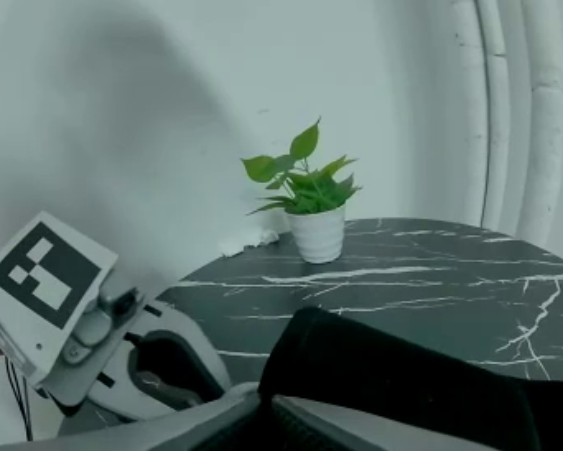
camera range to the point at [176, 61] ... 17.3 inches
measured distance the point at [208, 137] to the point at [382, 251] ... 16.1 inches
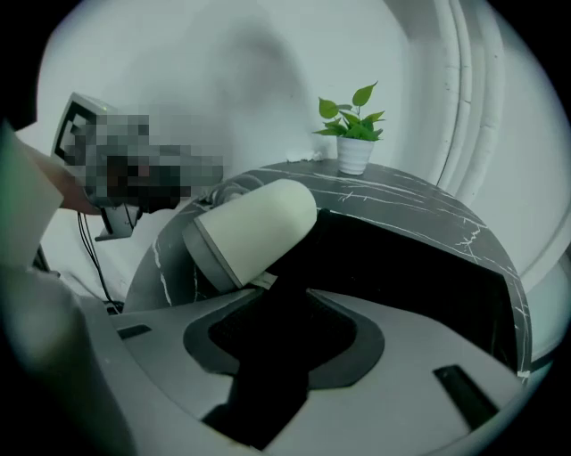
camera range to the point at [191, 228] ... 3.4 inches
measured distance the point at [191, 228] to the point at [244, 210] ... 1.6 inches
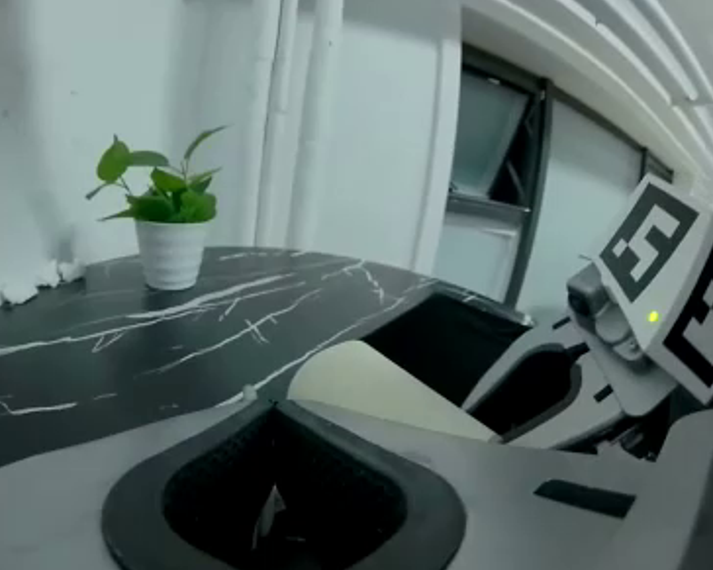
camera range to the point at [189, 77] ... 28.6 inches
measured distance the point at [353, 132] to the point at [300, 330] ... 35.4 inches
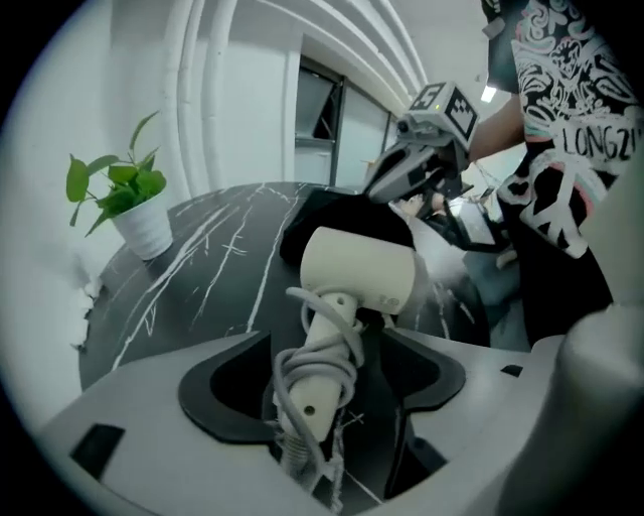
camera range to the point at [239, 215] ... 12.5 inches
measured distance the point at [397, 177] to the point at [239, 215] ... 12.7 inches
